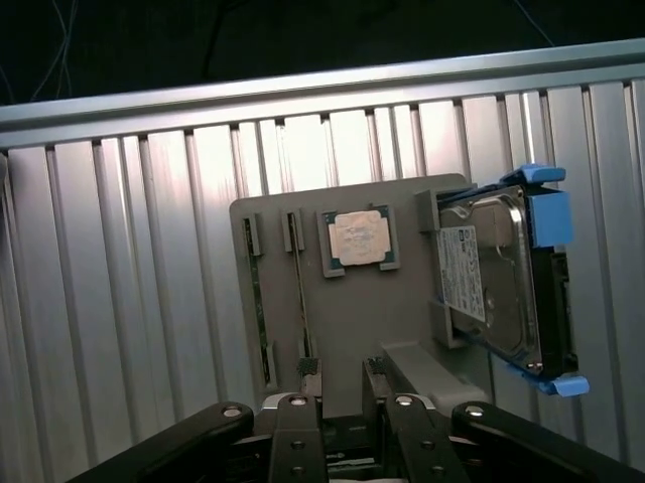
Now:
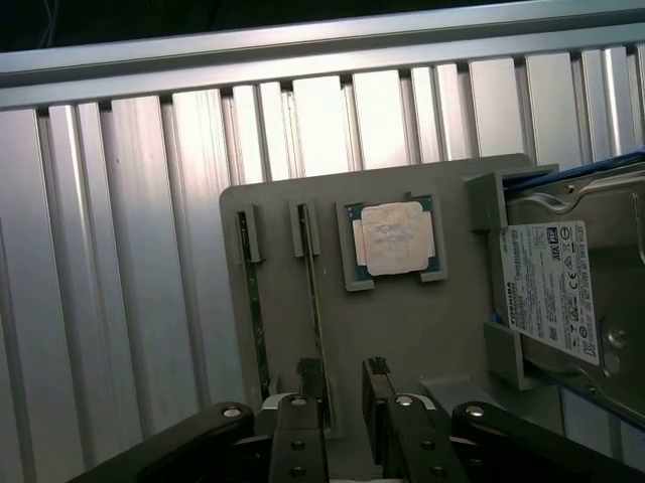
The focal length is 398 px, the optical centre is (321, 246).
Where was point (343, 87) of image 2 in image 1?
[323, 122]
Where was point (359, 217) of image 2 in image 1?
[333, 222]
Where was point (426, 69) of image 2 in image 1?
[386, 109]
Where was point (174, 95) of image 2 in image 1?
[195, 129]
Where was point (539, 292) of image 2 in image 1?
[457, 275]
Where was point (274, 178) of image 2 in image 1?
[270, 192]
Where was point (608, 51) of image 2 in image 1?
[525, 95]
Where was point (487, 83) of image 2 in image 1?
[432, 119]
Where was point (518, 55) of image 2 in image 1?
[456, 98]
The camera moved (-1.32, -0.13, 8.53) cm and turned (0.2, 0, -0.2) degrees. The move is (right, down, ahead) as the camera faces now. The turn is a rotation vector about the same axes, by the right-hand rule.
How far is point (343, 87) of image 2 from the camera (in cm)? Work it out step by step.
Match in image 1: (323, 122)
Lens distortion: small
Without the rotation = (323, 122) rotated by (-0.2, 0, 0.2) degrees = (323, 124)
Parallax in y = 124 - 87 = 37 px
Pixels from centre = 124 - 246 = -122 px
Depth = (focal length * move down - pixels from centre * move ahead) / parallax = (398 * (-0.13) - (-122) * 8.53) / 37 = (-51.74 - (-1040.66)) / 37 = 988.92 / 37 = 26.7 cm
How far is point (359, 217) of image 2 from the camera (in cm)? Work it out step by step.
Match in image 1: (333, 222)
Lens distortion: small
Without the rotation = (333, 222) rotated by (-0.2, 0, 0.2) degrees = (333, 223)
Parallax in x = 333 - 359 = -26 px
Pixels from centre = 333 - 321 = 12 px
Depth = (focal length * move right - pixels from centre * move ahead) / parallax = (398 * (-1.32) - 12 * 8.53) / (-26) = (-525.36 - 102.36) / (-26) = -627.72 / (-26) = 24.1 cm
